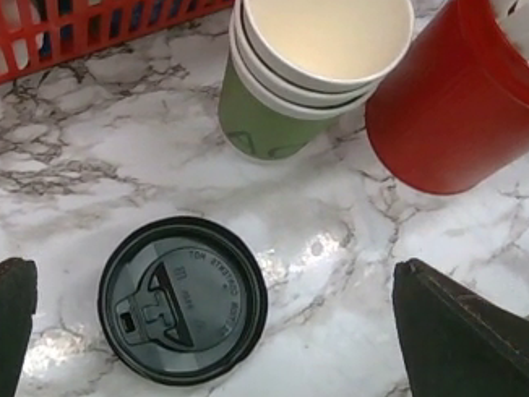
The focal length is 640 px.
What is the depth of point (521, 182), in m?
0.478
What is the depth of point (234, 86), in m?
0.357
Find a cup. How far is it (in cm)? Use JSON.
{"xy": [326, 12], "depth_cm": 32.8}
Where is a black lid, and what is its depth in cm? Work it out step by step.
Pixel: (182, 292)
Edge pixels: (108, 338), (256, 264)
Size in pixels = √((256 − 108)² + (338 − 264)²) = 165 px
Real size ≈ 9.1 cm
Depth = focal length × real size / size in pixels = 640 × 9.1 / 165 = 35.3 cm
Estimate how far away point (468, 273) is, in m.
0.443
